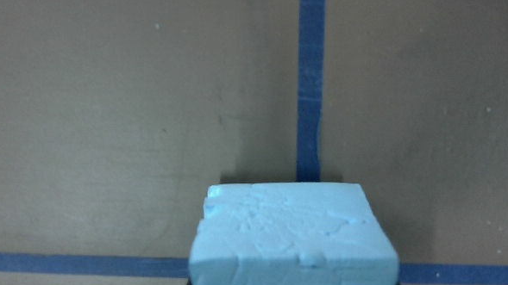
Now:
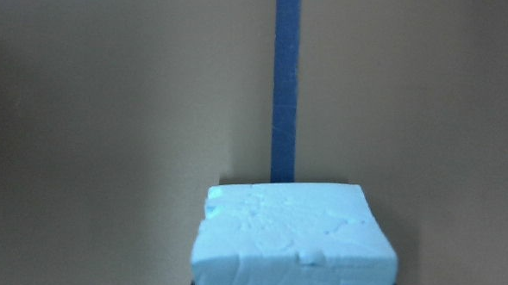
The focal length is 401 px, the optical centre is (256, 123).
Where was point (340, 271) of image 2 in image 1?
moved
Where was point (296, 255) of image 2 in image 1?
moved
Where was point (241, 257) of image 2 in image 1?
moved
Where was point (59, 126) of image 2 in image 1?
out of view
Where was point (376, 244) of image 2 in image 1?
moved
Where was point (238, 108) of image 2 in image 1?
out of view
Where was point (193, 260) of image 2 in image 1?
moved
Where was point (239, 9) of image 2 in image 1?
out of view
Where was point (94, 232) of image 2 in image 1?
out of view
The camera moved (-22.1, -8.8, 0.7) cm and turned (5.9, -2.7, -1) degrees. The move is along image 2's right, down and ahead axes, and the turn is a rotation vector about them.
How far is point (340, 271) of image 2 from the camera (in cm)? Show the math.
Match in image 1: it moved, so can't triangulate
Estimated depth ≈ 11.2 cm
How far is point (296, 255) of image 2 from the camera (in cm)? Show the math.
Match in image 1: it moved, so can't triangulate
Estimated depth ≈ 11.3 cm
